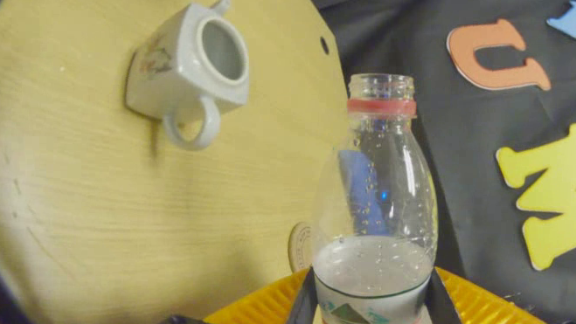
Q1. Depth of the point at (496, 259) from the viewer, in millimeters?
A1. Maybe 493 mm.

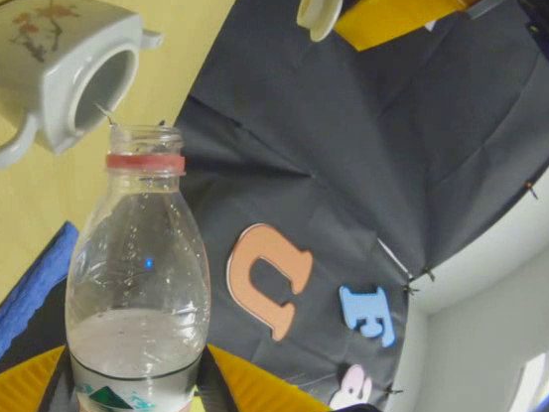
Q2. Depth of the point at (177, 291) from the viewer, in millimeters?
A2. Maybe 105 mm.

